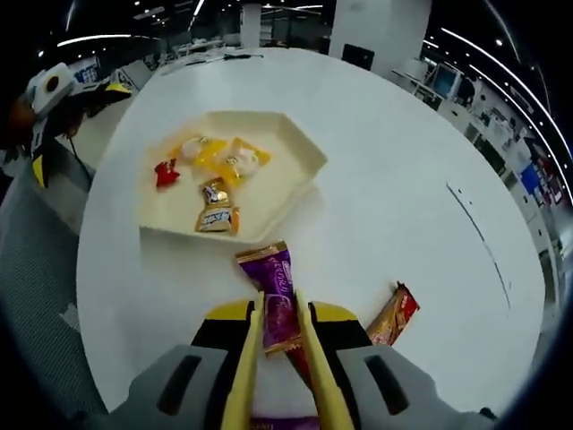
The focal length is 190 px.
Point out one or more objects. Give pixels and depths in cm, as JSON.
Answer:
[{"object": "cream hexagonal tray", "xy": [304, 139], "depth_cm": 20.7}, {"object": "orange-red packet", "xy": [394, 315], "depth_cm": 12.3}, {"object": "purple snack packet", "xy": [276, 296], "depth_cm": 12.9}]

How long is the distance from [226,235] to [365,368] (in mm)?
143

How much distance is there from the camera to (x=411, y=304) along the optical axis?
5.00 inches

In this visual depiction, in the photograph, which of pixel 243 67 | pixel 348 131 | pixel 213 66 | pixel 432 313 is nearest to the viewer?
pixel 432 313

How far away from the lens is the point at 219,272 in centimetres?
15.0

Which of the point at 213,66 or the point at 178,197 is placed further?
the point at 213,66

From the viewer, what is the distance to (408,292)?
0.133 meters

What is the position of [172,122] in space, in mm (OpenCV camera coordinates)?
(-215, -189, 287)

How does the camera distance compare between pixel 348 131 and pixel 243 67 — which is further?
pixel 243 67

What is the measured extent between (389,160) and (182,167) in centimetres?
29.7

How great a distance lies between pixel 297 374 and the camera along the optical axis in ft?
0.350

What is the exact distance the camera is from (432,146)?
0.319m

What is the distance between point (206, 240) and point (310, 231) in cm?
9.7

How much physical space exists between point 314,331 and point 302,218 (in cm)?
12.5

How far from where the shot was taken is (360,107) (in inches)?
14.29

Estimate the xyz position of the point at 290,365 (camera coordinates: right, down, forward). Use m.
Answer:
(0.006, 0.110, 0.111)

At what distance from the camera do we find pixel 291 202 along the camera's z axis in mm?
180

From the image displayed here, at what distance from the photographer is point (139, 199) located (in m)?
0.147
